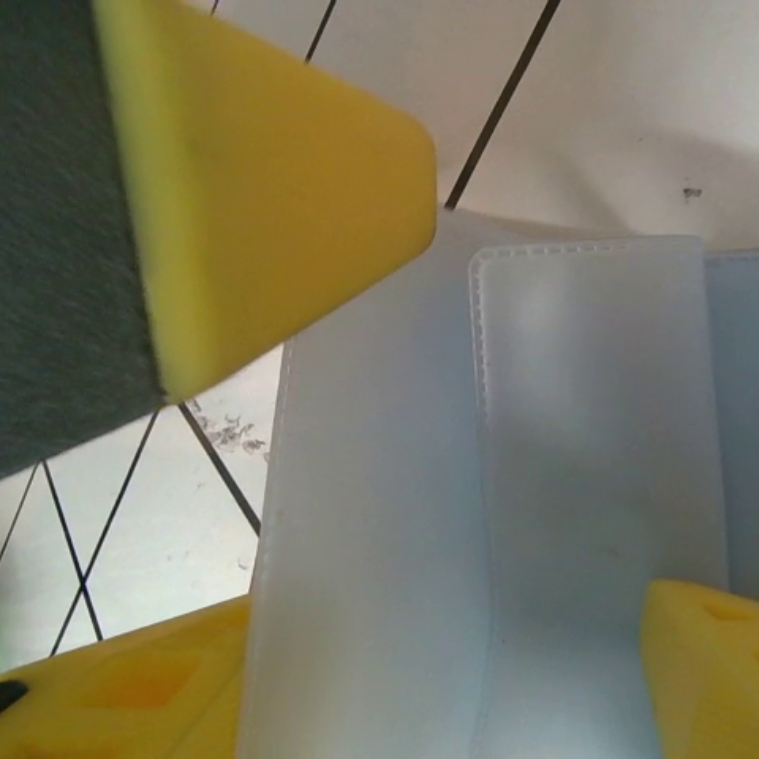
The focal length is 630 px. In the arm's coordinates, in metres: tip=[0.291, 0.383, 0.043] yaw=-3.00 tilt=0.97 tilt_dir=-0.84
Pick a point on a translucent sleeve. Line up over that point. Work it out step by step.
Translucent sleeve: at (590, 476)
Spot straight below the gripper: (520, 612)
Error right in the picture ≈ 0.013 m
Error up in the picture ≈ 0.020 m
Picture right, in the arm's axes = (cos(yaw), sin(yaw)) = (cos(-3.00), sin(-3.00)) = (-0.990, -0.141)
Picture up, in the arm's axes = (-sin(yaw), cos(yaw)) = (0.141, -0.990)
Move = error right × picture right + error up × picture up = 0.013 × (-0.990, -0.141) + 0.020 × (0.141, -0.990) = (-0.010, -0.022) m
Goal = tip + move = (0.291, 0.383) + (-0.010, -0.022) = (0.281, 0.361) m
Length of the move = √((-0.010)² + (-0.022)²) = 0.024 m
Lined up before the move (within 0.02 m)? 0.024 ≥ 0.02, so no
